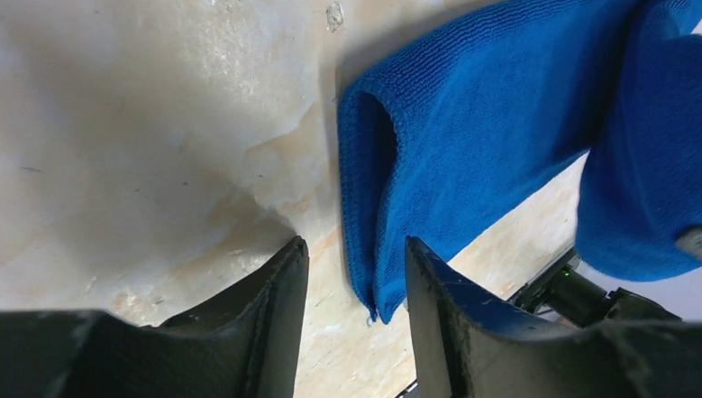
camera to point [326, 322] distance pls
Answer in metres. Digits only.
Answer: 0.199
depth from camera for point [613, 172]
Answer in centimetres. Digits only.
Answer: 22.3
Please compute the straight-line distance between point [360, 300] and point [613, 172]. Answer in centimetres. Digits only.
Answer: 16.4
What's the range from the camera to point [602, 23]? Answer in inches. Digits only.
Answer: 7.5
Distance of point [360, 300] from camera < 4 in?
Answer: No
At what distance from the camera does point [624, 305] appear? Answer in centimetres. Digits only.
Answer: 47.1
